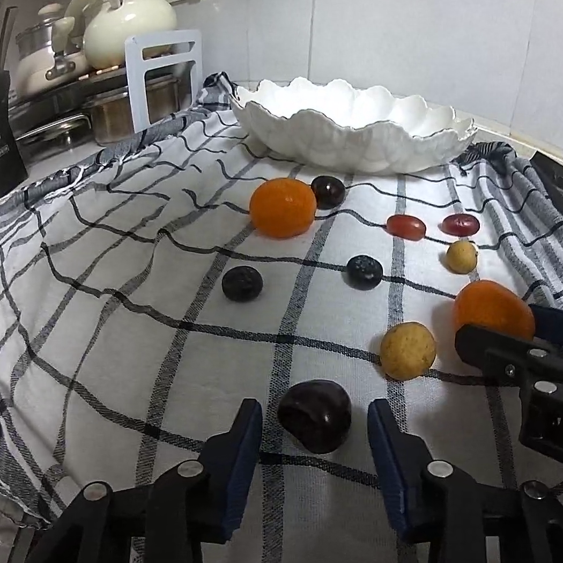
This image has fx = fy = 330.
**Question:** In terms of distance to the camera, which is greater: the yellow longan or the white scalloped bowl?
(1) the yellow longan (2) the white scalloped bowl
**Answer:** 2

**Question:** Please tell me the depth of the dark plum as seen from the camera.
(1) 19.1 cm (2) 6.8 cm (3) 4.1 cm (4) 11.4 cm
**Answer:** 4

**Question:** Ignore everything else; how wide is the dark plum?
(1) 2.9 cm (2) 1.6 cm
**Answer:** 1

**Question:** Please report the distance between the lens and the checked cloth.
(1) 15.1 cm (2) 22.4 cm
**Answer:** 1

